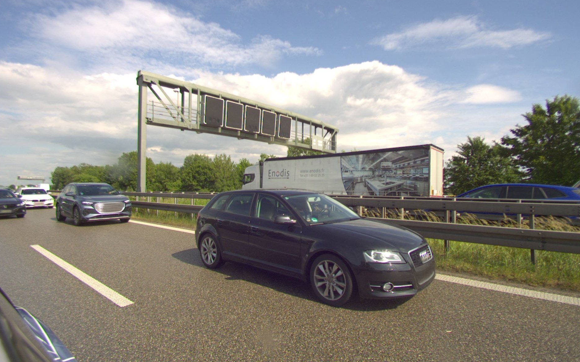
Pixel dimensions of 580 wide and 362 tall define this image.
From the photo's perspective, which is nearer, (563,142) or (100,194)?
(100,194)

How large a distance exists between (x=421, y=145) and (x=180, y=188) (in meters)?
54.7

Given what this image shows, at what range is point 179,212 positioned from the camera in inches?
471

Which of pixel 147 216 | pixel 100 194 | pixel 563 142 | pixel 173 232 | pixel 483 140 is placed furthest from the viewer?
pixel 483 140

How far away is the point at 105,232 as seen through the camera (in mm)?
9718

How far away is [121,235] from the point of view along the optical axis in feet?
30.6

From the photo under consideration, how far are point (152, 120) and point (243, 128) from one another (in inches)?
256

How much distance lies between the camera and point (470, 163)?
16.0 m

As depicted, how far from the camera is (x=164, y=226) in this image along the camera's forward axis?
1130 centimetres

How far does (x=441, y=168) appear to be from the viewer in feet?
55.2

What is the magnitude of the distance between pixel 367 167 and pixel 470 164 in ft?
19.1

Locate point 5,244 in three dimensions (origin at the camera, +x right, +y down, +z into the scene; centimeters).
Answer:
(-727, 157, 779)

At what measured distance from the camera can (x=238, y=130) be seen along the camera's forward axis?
22.1 meters

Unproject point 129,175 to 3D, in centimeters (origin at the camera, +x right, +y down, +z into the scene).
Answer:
(-4136, -128, 7893)

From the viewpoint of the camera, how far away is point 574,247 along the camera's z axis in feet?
14.8

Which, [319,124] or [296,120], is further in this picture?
[319,124]

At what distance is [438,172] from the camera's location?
55.6 ft

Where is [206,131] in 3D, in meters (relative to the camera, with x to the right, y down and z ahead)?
(-5.58, -3.25, 20.51)

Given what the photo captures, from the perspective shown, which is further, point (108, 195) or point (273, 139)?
point (273, 139)

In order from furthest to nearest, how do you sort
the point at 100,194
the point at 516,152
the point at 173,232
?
the point at 516,152, the point at 100,194, the point at 173,232

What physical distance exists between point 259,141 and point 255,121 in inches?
80.3

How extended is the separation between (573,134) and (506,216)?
22726mm

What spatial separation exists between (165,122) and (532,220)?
58.5ft
